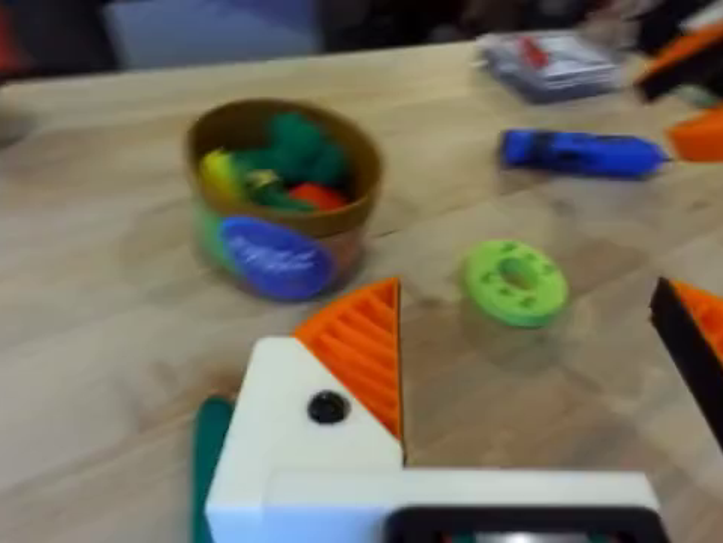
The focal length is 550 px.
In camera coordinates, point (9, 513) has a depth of 29 centimeters.
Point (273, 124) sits 43 centimeters from the camera.
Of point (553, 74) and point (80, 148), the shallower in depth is point (80, 148).
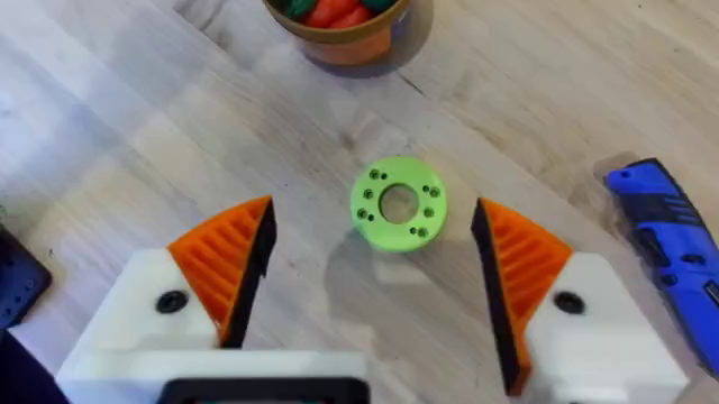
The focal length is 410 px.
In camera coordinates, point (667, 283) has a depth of 34 centimeters.
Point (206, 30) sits 44 centimeters from the camera.
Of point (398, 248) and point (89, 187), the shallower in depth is point (398, 248).
